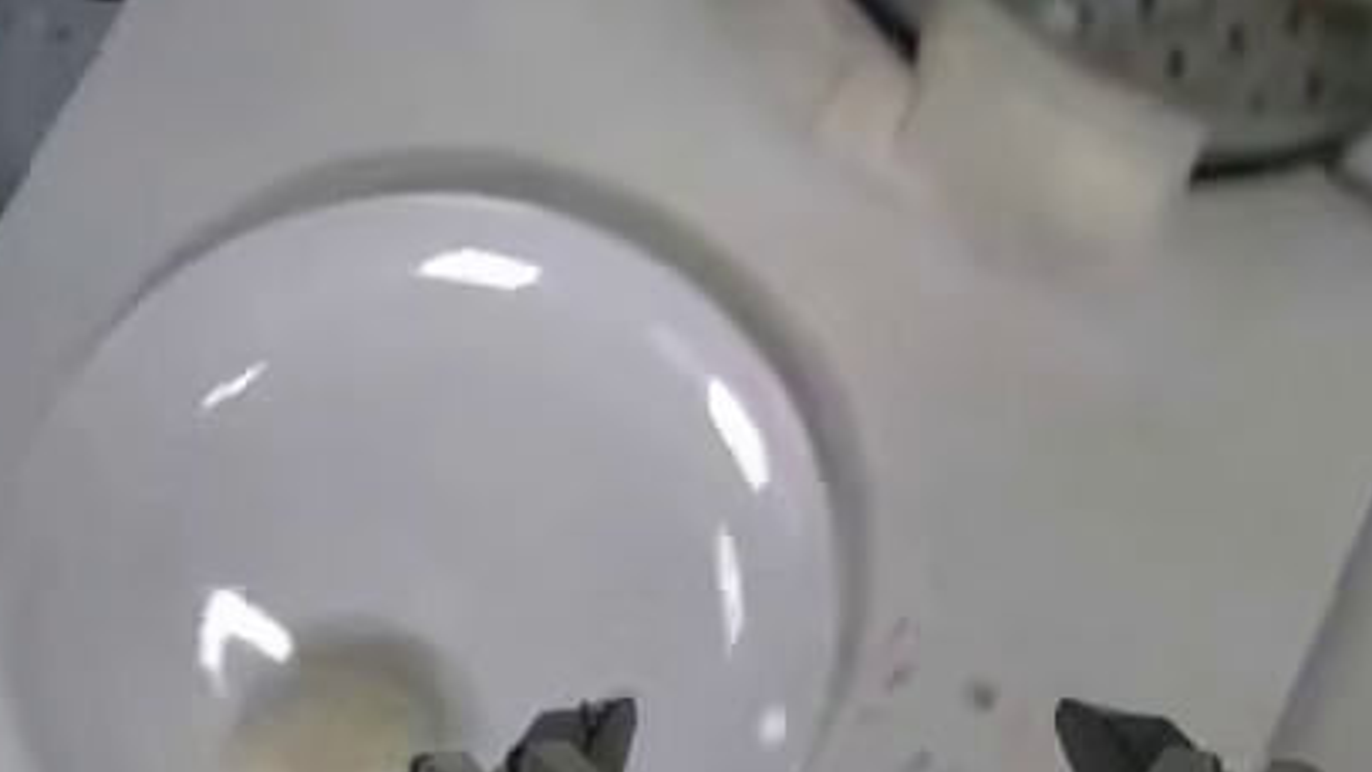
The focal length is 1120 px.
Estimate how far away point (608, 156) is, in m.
0.47
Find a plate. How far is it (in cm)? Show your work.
Location: (423, 503)
Edges: (30, 739), (793, 398)
Apparent size = √((793 - 30)² + (739 - 398)²) = 836 px
Real size ≈ 31.9 cm
Depth = focal length · real size / apparent size = 1120 · 31.9 / 836 = 42.7 cm
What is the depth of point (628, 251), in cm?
44.8
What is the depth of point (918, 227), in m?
0.51
